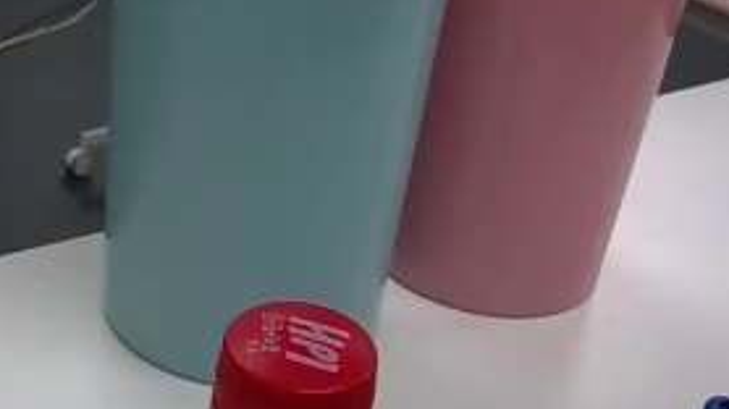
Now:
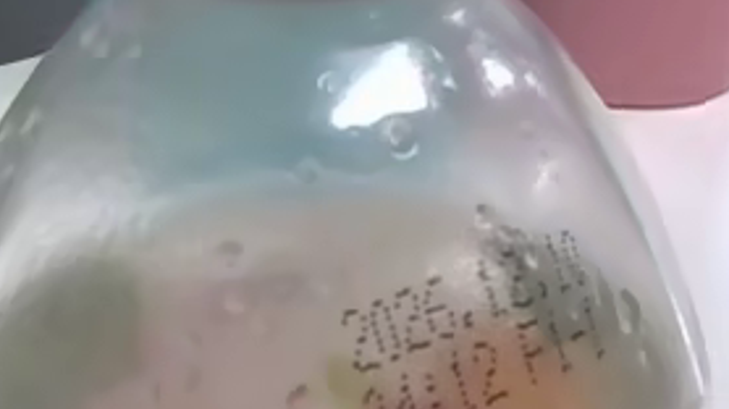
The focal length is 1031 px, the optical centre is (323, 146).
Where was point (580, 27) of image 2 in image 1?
[465, 257]
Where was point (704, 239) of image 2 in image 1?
out of view
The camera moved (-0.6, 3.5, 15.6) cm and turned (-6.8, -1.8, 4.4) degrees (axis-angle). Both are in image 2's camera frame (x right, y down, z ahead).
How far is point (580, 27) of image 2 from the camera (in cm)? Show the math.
Match in image 1: (465, 257)
Lens distortion: small
Corrected for the turn = (465, 257) rotated by (6.8, 1.8, -4.4) degrees = (501, 122)
Shift in y = 122 - 27 = 95 px
Pixels from centre = 122 - 146 = -24 px
Depth = (focal length · move down - pixels from centre · move ahead) / shift = (1031 · 3.5 - (-24) · 15.6) / 95 = (3608.5 - (-374.4)) / 95 = 3982.9 / 95 = 41.9 cm
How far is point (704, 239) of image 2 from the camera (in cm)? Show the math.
Match in image 1: out of view, so can't triangulate
Depth by eye ≈ 35.7 cm
